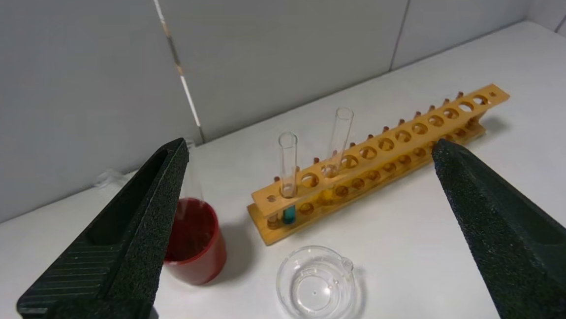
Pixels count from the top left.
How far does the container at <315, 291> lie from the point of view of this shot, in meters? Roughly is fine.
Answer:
About 0.40 meters from the camera.
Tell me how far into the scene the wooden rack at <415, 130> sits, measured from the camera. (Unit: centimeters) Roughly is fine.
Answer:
The wooden rack at <415, 130> sits about 45 centimeters away.
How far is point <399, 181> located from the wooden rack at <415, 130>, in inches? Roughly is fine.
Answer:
About 3 inches apart.
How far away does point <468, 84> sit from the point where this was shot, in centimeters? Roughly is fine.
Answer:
Close to 63 centimeters.
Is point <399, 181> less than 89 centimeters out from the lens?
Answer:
yes
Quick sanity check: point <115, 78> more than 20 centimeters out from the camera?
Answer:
yes
